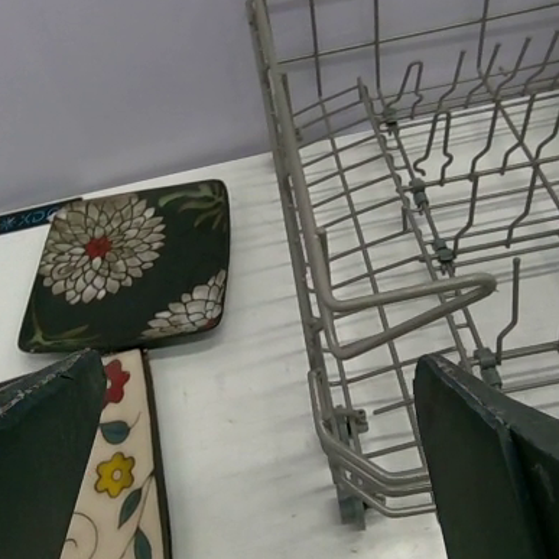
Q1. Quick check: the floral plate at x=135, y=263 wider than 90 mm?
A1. Yep

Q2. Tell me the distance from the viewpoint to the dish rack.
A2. 497 mm or so.

